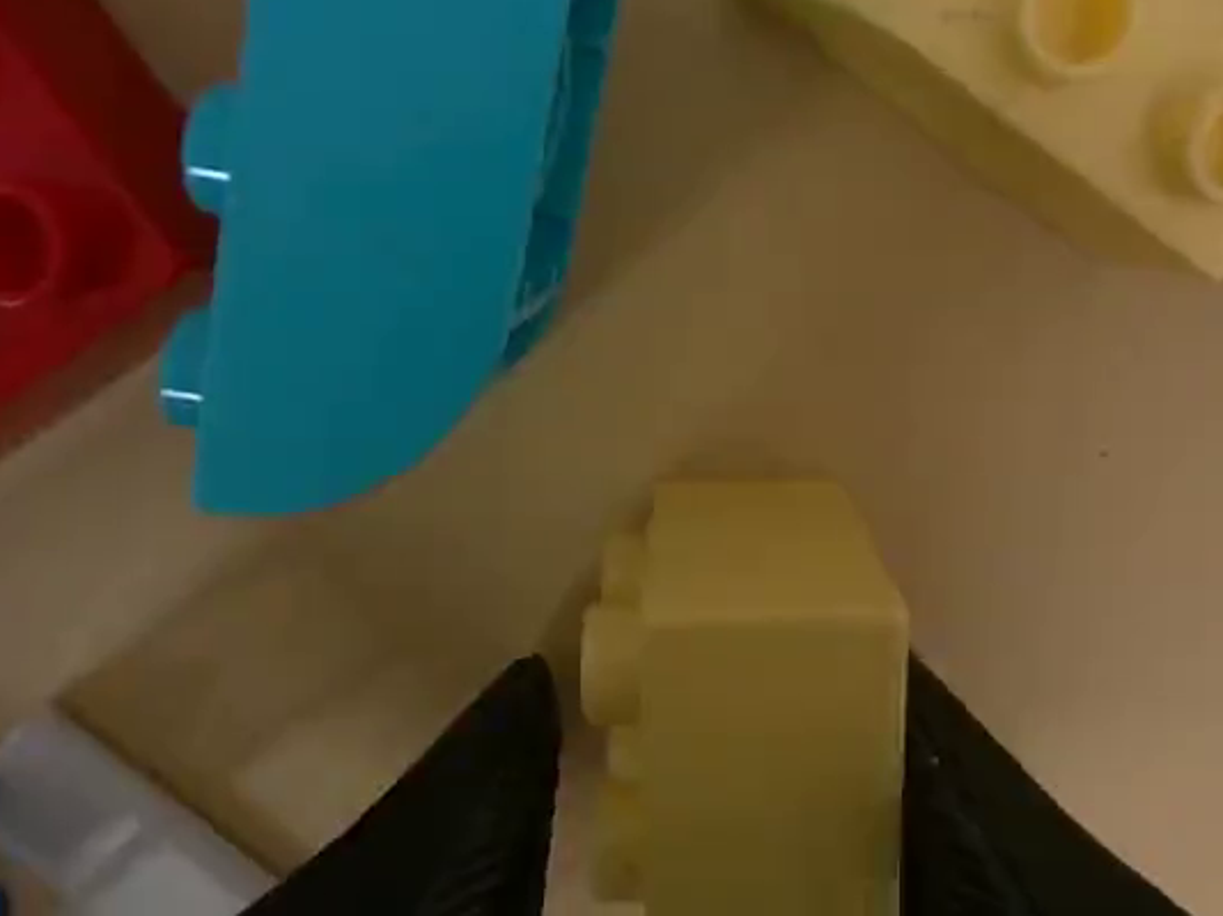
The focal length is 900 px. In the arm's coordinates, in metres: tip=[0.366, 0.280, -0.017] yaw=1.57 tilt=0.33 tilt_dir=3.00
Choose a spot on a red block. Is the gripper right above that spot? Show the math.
Red block: at (60, 193)
Where the gripper would land: (714, 698)
Offset right in the picture ~ -0.052 m
Offset up in the picture ~ 0.052 m
Picture right, in the arm's axes = (cos(yaw), sin(yaw)) = (cos(1.57), sin(1.57)) = (0.001, 1.000)
Picture up, in the arm's axes = (-sin(yaw), cos(yaw)) = (-1.000, 0.001)
Move = offset right * picture right + offset up * picture up = -0.052 * (0.001, 1.000) + 0.052 * (-1.000, 0.001) = (-0.052, -0.052) m
Goal = tip + move = (0.366, 0.280) + (-0.052, -0.052) = (0.314, 0.228) m
Length of the move = sqrt((-0.052)**2 + (-0.052)**2) = 0.074 m
Lined up (within 0.02 m)? 0.074 >= 0.02, so no
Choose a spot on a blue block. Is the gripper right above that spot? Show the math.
Blue block: at (395, 159)
Where the gripper would land: (714, 698)
Offset right in the picture ~ -0.022 m
Offset up in the picture ~ 0.053 m
Picture right, in the arm's axes = (cos(yaw), sin(yaw)) = (cos(1.57), sin(1.57)) = (0.001, 1.000)
Picture up, in the arm's axes = (-sin(yaw), cos(yaw)) = (-1.000, 0.001)
Move = offset right * picture right + offset up * picture up = -0.022 * (0.001, 1.000) + 0.053 * (-1.000, 0.001) = (-0.053, -0.022) m
Goal = tip + move = (0.366, 0.280) + (-0.053, -0.022) = (0.313, 0.258) m
Length of the move = sqrt((-0.053)**2 + (-0.022)**2) = 0.057 m
Lined up (within 0.02 m)? 0.057 >= 0.02, so no
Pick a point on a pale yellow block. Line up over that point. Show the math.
Pale yellow block: at (1081, 21)
Where the gripper would land: (714, 698)
Offset right in the picture ~ 0.028 m
Offset up in the picture ~ 0.065 m
Picture right, in the arm's axes = (cos(yaw), sin(yaw)) = (cos(1.57), sin(1.57)) = (0.001, 1.000)
Picture up, in the arm's axes = (-sin(yaw), cos(yaw)) = (-1.000, 0.001)
Move = offset right * picture right + offset up * picture up = 0.028 * (0.001, 1.000) + 0.065 * (-1.000, 0.001) = (-0.065, 0.028) m
Goal = tip + move = (0.366, 0.280) + (-0.065, 0.028) = (0.301, 0.308) m
Length of the move = sqrt((-0.065)**2 + 0.028**2) = 0.071 m
Lined up to begin with (within 0.02 m)? 0.071 >= 0.02, so no
